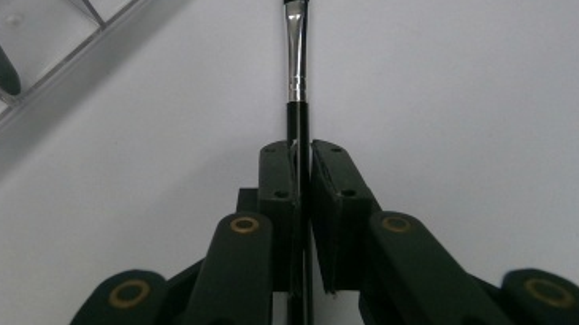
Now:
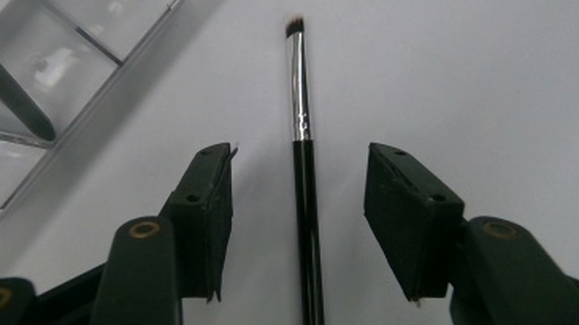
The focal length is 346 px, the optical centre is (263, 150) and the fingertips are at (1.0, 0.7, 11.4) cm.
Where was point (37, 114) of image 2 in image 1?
[5, 67]
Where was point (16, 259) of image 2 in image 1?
out of view
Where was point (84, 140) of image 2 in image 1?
[53, 99]
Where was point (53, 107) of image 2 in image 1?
[23, 62]
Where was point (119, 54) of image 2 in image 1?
[104, 15]
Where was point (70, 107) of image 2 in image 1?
[42, 64]
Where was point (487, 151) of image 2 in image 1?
[487, 135]
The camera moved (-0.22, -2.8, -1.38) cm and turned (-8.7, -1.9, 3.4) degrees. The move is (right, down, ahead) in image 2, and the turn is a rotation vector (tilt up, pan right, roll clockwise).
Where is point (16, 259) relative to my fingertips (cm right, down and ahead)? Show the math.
Match in image 1: out of view, so can't triangulate
Depth by eye: about 12.9 cm
Right of the camera = (x - centre x) * depth / focal length = (16 - 263) * 12.9 / 346 = -9.2 cm
Down from the camera = (y - centre y) * depth / focal length = (259 - 150) * 12.9 / 346 = 4.1 cm
From the fingertips = (right, down, depth) - fingertips = (-9.2, 4.1, 12.9) - (1.0, 0.7, 11.4) = (-10.2, 3.4, 1.5) cm
Between the fingers? no
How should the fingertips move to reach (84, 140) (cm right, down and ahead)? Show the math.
Match in image 1: (53, 99)
Lens distortion: small
With the camera's turn undone = (53, 99) rotated by (8.7, 1.9, -3.4) degrees = (58, 58)
Disparity in y = 58 - 140 = -82 px
Pixels from centre = 58 - 150 = -92 px
Depth = (focal length * move down - pixels from centre * move ahead) / disparity = (346 * (-2.8) - (-92) * (-1.38)) / (-82) = (-968.8 - 126.96) / (-82) = -1095.76 / (-82) = 13.4 cm
Right of the camera = (x - centre x) * depth / focal length = (84 - 263) * 13.4 / 346 = -6.9 cm
Down from the camera = (y - centre y) * depth / focal length = (140 - 150) * 13.4 / 346 = -0.4 cm
From the fingertips = (right, down, depth) - fingertips = (-6.9, -0.4, 13.4) - (1.0, 0.7, 11.4) = (-7.9, -1.1, 2.0) cm
Between the fingers? no
